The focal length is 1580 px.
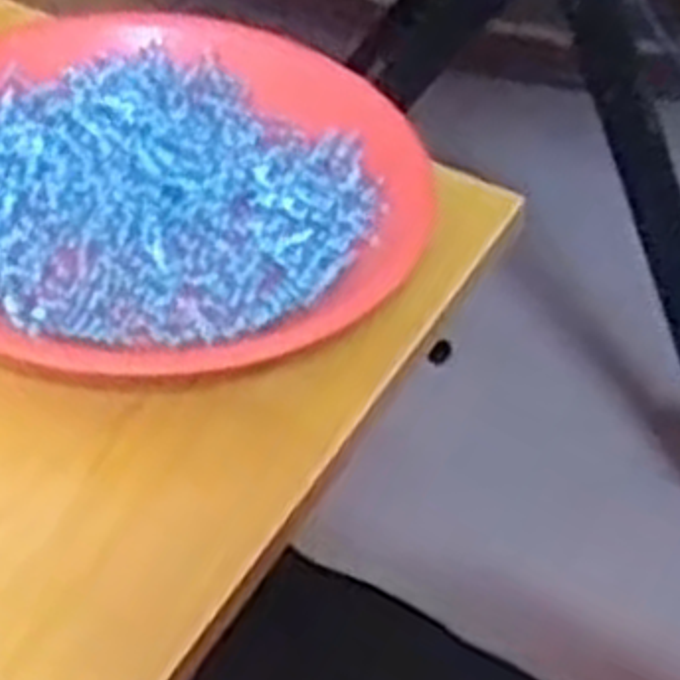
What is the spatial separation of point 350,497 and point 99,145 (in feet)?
2.012

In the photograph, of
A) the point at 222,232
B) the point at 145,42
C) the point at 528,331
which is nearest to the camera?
the point at 222,232

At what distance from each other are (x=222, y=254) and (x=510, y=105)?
870mm

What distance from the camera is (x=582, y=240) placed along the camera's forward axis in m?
1.354

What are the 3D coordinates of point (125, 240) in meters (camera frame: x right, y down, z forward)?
(-0.073, -0.034, 0.537)

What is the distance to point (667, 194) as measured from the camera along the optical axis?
102.8 cm

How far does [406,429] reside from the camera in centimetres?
117.7

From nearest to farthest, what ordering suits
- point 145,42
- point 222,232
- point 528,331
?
1. point 222,232
2. point 145,42
3. point 528,331

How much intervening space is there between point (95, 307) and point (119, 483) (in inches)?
2.58

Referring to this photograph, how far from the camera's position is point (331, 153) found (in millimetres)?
571

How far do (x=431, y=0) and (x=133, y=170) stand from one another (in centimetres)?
103.4

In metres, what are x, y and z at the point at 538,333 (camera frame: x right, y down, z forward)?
(0.154, -0.006, 1.234)

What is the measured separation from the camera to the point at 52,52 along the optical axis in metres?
0.595

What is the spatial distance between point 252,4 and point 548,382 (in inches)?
24.32

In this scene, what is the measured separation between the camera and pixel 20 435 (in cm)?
48.3

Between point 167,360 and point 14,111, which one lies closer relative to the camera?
point 167,360

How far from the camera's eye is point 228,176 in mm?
557

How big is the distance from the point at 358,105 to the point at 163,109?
0.072 meters

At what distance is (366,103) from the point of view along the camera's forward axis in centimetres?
58.3

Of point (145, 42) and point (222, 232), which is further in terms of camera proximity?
point (145, 42)

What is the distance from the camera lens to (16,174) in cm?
55.0

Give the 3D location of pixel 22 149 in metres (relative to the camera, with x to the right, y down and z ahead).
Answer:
(-0.113, -0.068, 0.559)

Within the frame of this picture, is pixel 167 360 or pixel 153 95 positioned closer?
pixel 167 360
